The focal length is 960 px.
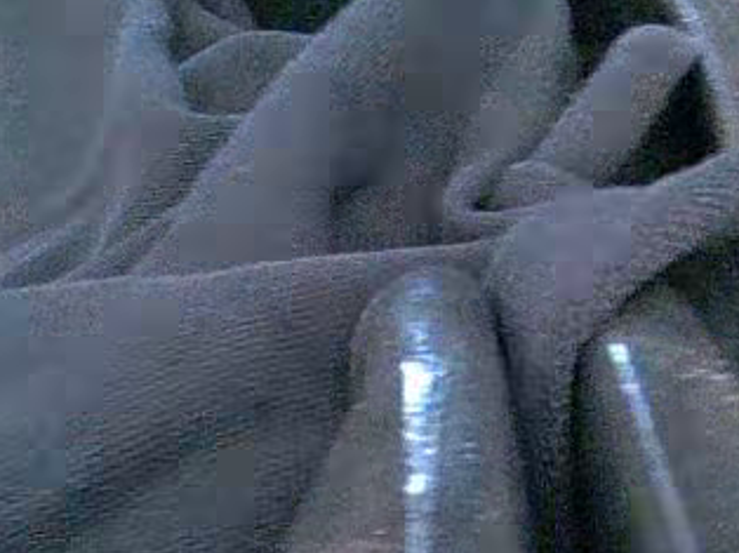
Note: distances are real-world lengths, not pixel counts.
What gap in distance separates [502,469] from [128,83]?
0.429ft

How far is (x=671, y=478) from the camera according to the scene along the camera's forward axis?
0.193ft

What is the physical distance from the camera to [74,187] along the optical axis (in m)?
0.17

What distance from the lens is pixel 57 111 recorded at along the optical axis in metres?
0.18

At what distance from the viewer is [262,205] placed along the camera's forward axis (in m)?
0.13

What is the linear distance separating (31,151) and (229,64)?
0.04 m

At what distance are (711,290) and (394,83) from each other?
0.07m

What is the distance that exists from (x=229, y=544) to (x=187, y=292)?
0.03m

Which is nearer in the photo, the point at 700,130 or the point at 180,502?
the point at 180,502

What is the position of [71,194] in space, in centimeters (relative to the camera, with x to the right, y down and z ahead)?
(-5.2, -1.4, 17.1)

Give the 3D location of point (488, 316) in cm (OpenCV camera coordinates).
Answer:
(1.1, 0.4, 8.3)

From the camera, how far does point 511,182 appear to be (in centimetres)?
12.7

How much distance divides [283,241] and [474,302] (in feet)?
0.16

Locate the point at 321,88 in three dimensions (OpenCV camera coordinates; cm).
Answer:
(-0.7, -2.7, 14.2)

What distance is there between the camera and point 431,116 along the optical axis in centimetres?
14.6

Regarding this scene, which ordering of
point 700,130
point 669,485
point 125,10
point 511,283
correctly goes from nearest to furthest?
point 669,485 < point 511,283 < point 700,130 < point 125,10

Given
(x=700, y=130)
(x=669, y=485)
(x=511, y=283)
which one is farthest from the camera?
(x=700, y=130)

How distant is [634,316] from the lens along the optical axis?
73 millimetres

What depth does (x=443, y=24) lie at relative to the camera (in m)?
0.15

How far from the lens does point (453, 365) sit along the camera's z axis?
72 millimetres

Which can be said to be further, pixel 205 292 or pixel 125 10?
pixel 125 10

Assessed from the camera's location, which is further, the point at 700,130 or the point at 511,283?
the point at 700,130

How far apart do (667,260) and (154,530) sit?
0.163 ft
